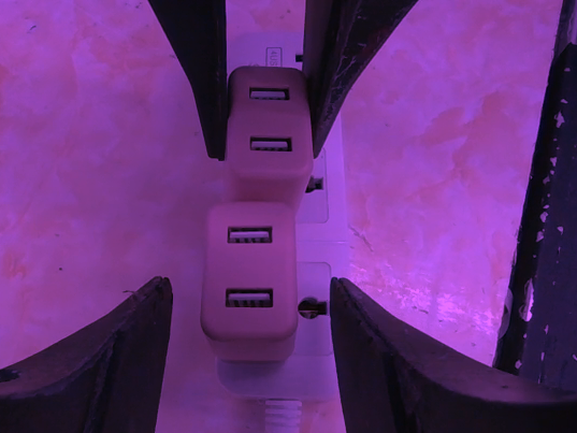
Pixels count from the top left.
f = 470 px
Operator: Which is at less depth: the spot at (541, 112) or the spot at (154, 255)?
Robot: The nearer one is the spot at (154, 255).
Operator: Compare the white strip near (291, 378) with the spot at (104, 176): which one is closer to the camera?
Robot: Closer: the white strip near (291, 378)
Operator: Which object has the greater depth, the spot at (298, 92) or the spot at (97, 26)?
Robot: The spot at (97, 26) is more distant.
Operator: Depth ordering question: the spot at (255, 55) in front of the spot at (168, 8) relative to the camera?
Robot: No
